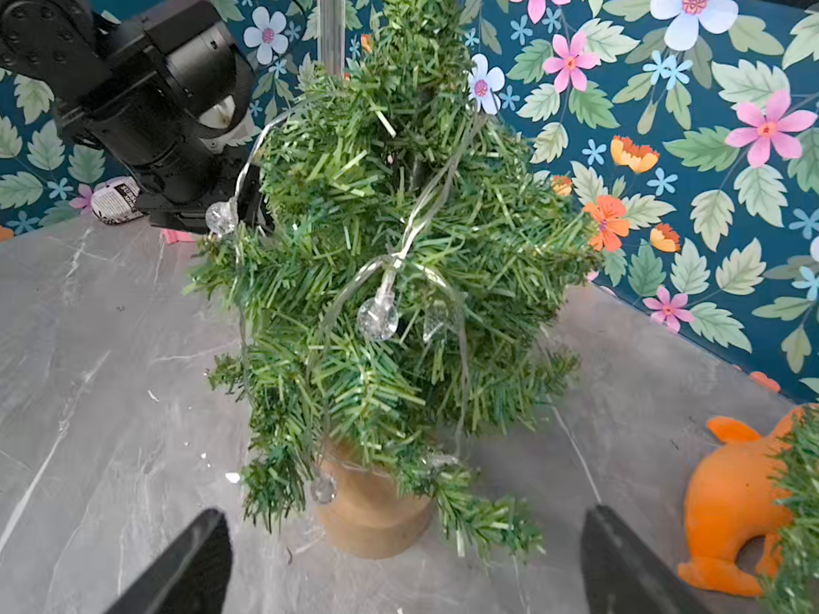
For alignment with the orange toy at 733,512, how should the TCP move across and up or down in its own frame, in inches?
10.9 inches to the right, 9.9 inches down
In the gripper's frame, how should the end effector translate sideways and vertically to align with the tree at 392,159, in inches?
0.1 inches to the left, 1.4 inches up
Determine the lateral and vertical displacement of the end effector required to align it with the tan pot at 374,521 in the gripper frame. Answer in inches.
0.6 inches to the left, 9.0 inches down
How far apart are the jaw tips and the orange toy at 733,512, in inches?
Approximately 16.7 inches
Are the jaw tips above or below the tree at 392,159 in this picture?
Below
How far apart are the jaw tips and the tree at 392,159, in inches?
Approximately 6.0 inches
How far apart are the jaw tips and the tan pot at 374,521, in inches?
Approximately 11.3 inches
